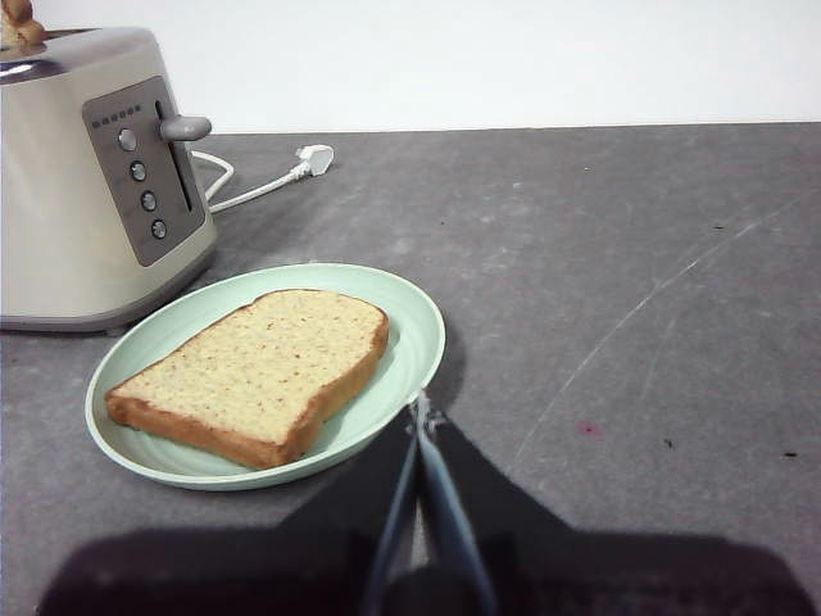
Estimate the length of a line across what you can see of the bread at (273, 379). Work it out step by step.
Physical span ≈ 13.6 cm
Edges: (174, 442), (381, 311)
Span in pixels = √((381 - 174)² + (442 - 311)²) = 245 px
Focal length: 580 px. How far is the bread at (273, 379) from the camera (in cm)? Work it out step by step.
Depth = focal length · physical span / span in pixels = 580 · 13.6 / 245 = 32.2 cm
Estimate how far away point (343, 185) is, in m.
0.62
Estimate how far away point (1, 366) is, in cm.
38.3
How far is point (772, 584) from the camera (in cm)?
5.3
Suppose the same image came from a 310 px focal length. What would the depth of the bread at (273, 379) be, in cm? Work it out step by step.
Depth = focal length · physical span / span in pixels = 310 · 13.6 / 245 = 17.2 cm
